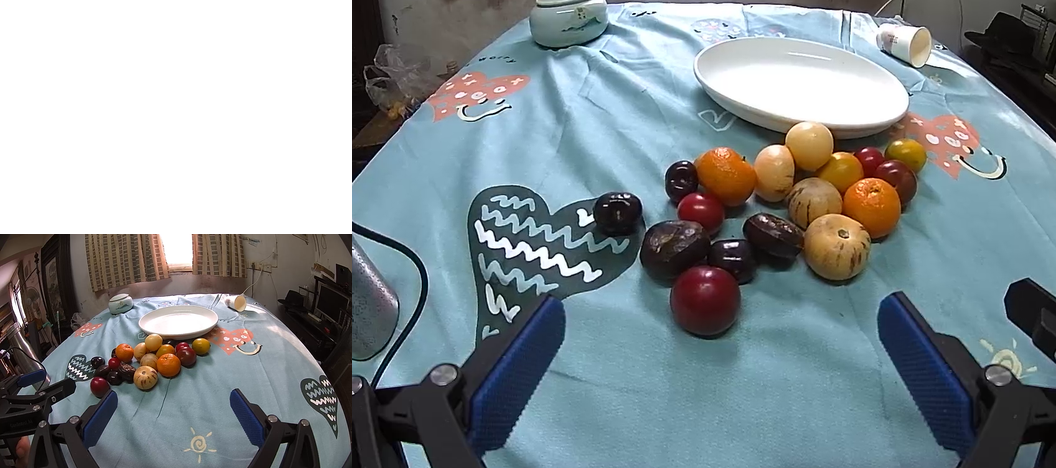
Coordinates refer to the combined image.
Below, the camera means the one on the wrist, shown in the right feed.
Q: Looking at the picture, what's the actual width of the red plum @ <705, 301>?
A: 4 cm
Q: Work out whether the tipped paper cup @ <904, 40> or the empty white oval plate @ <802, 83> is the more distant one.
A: the tipped paper cup
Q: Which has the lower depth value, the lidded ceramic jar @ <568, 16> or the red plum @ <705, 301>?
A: the red plum
